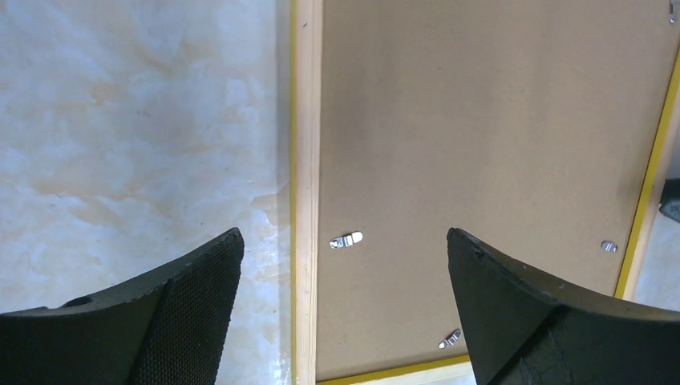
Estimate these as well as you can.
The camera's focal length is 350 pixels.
Give me the depth of the spot at (465, 319).
~4.9 in
Can you tell how far the spot at (659, 76) is from the camera?
~11.8 in
Checking: how far is the spot at (445, 157) from my camera right now?
~10.2 in
The spot at (70, 287) or the spot at (617, 246), farther from camera?
the spot at (617, 246)
For this image, determine the depth of the spot at (343, 333).
~10.7 in
